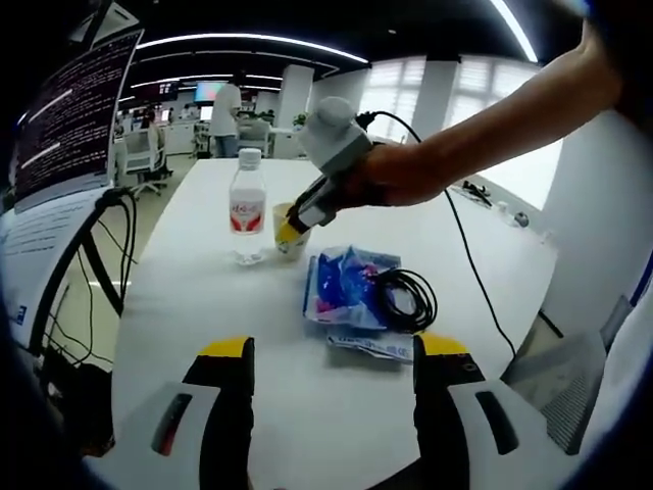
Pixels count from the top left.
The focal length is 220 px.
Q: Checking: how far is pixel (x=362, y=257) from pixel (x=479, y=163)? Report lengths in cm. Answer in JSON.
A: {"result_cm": 24.5}
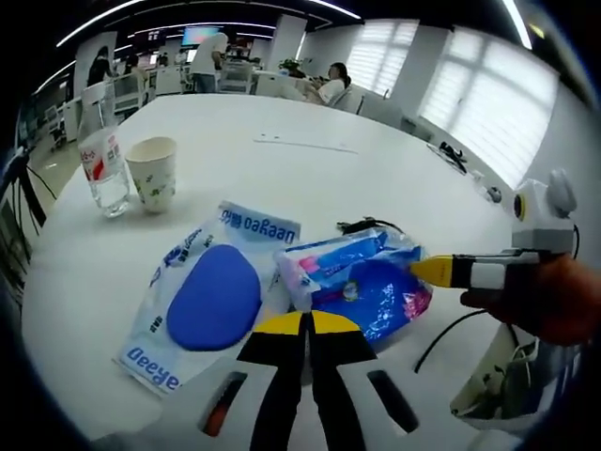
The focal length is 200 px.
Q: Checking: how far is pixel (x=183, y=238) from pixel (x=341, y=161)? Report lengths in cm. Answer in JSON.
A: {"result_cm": 37.6}
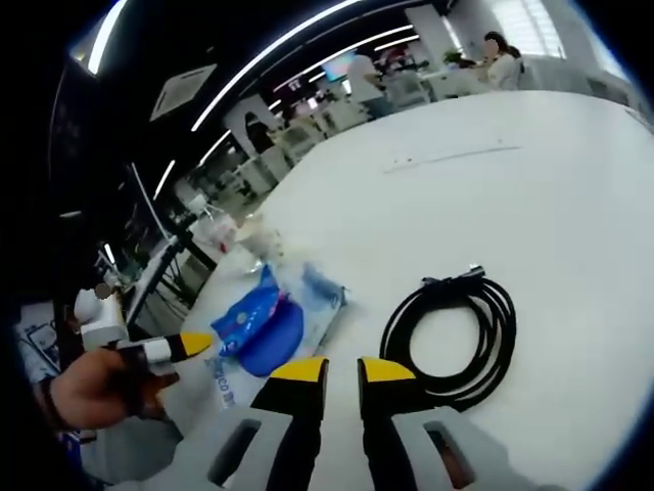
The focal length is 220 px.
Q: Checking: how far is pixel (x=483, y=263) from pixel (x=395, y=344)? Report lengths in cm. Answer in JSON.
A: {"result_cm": 11.7}
